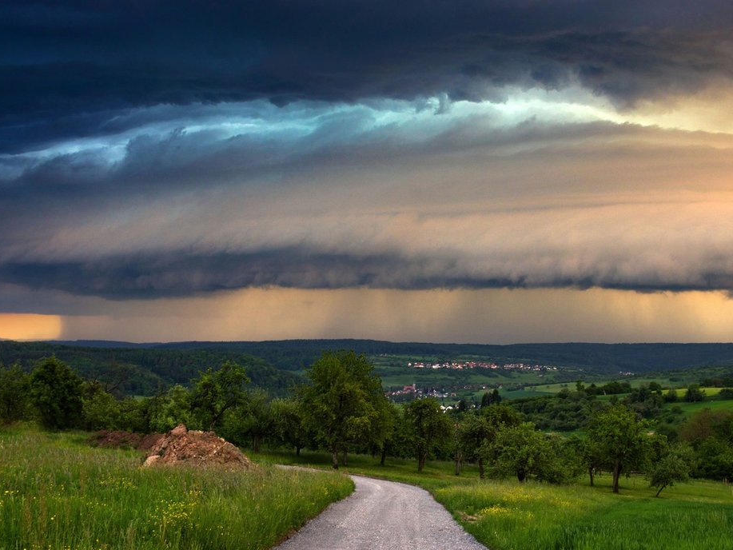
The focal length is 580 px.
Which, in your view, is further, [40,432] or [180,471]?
[40,432]

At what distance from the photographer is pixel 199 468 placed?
3070cm

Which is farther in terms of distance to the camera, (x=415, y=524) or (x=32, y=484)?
(x=415, y=524)

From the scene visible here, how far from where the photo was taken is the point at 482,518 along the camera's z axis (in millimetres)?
26611

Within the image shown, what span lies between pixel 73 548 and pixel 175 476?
11866mm

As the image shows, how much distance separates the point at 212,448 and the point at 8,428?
29.5m

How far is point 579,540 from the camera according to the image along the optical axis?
61.9 feet

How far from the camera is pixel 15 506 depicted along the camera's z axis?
47.3ft

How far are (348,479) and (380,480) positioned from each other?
19.7 m

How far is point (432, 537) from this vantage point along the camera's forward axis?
2353 cm

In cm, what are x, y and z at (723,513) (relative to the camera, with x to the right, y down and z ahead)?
(1660, 1109, 2702)

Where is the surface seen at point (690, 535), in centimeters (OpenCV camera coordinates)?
(1124, 904, 2021)

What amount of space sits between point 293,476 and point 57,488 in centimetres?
1554

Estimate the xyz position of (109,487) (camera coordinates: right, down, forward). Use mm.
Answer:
(-8664, 7153, 19697)

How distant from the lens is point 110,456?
1186 inches

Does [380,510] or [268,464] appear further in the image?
[268,464]

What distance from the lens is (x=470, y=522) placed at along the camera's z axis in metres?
27.3

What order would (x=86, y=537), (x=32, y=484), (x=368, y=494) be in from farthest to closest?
(x=368, y=494), (x=32, y=484), (x=86, y=537)

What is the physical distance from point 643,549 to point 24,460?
21774 millimetres

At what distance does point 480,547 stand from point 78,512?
13640mm

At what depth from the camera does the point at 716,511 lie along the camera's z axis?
103 feet

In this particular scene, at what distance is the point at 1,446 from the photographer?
29354mm

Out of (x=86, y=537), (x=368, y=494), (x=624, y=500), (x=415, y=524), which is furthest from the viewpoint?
(x=624, y=500)
